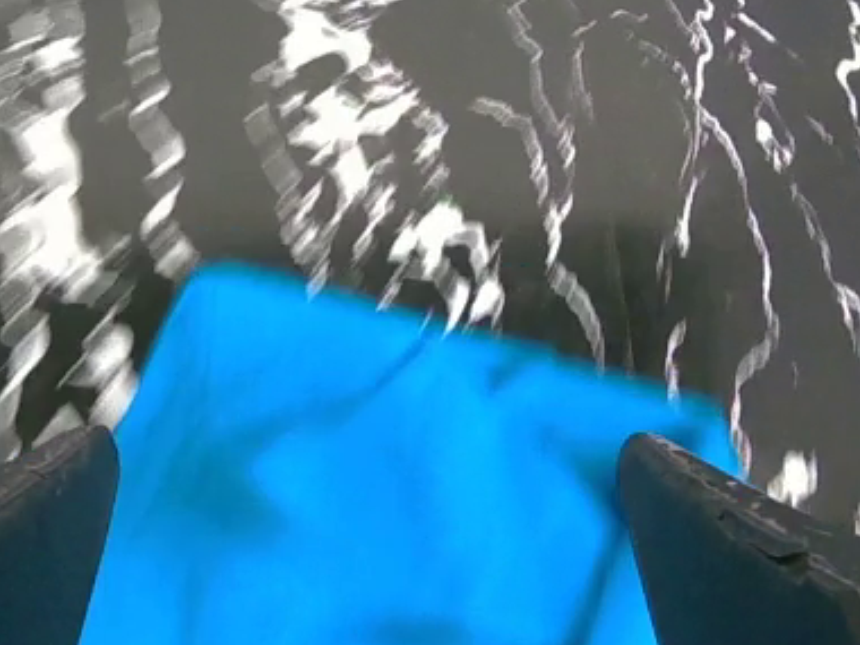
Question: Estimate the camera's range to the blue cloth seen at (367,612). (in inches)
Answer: 10.1

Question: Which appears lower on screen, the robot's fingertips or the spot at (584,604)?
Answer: the spot at (584,604)

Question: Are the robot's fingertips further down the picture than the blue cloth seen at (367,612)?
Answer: no

